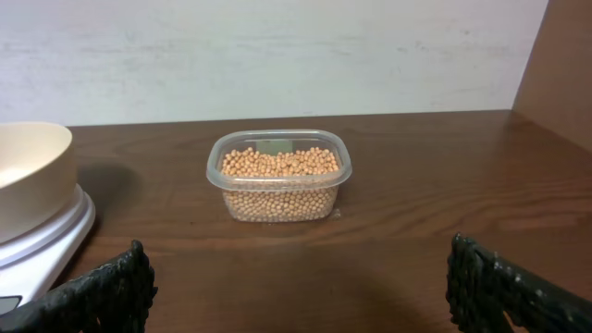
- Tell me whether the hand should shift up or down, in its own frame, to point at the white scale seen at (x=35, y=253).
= down
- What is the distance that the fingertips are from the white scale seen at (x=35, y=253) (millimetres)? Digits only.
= 309
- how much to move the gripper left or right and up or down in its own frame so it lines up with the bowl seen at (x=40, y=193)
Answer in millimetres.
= left: 229, down: 64
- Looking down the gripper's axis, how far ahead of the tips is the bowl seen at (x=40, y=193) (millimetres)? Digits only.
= 160
